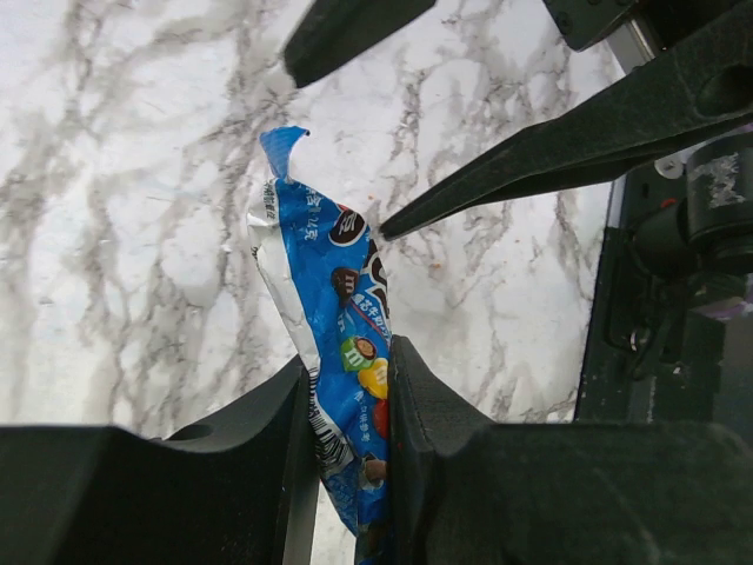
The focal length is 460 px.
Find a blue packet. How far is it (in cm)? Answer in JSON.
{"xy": [312, 246], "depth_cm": 11.2}
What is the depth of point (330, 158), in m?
0.397
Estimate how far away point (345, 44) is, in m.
0.124
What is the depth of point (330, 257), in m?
0.115
